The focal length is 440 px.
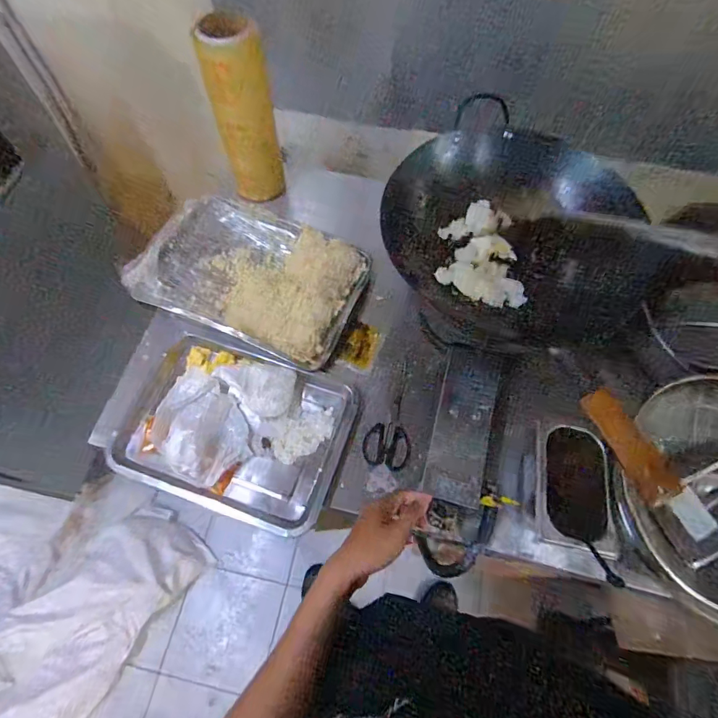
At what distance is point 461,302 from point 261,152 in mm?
500

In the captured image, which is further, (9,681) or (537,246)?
(9,681)

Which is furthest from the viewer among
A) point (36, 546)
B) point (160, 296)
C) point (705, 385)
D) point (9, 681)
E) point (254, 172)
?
point (36, 546)

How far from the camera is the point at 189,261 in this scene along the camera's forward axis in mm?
836

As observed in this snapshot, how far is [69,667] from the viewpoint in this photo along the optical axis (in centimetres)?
117.5

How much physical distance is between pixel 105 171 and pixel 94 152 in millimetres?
54

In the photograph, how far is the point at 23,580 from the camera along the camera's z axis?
52.30 inches

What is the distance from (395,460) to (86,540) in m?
1.15

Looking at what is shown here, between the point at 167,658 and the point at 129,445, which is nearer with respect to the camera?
the point at 129,445

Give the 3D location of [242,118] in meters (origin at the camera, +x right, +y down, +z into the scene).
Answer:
(-0.207, -0.429, 0.782)

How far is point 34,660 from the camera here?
3.785ft

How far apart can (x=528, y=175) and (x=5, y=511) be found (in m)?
1.74

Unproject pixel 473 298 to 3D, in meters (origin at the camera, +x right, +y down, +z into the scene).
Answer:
(0.177, -0.094, 0.684)

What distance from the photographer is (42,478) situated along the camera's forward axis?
1.29 metres

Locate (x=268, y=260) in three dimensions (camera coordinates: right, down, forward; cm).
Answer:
(-17.7, -19.3, 85.8)

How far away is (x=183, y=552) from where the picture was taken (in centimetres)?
140.7

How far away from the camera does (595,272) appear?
0.68 metres

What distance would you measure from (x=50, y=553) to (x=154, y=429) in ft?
3.41

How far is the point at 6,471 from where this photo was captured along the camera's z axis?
122.4 cm

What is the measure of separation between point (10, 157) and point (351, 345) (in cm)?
83.7

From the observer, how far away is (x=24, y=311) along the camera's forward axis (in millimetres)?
1107

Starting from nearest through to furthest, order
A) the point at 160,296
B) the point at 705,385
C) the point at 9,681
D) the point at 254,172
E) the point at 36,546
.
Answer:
1. the point at 705,385
2. the point at 160,296
3. the point at 254,172
4. the point at 9,681
5. the point at 36,546

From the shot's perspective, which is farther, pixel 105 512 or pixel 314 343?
pixel 105 512
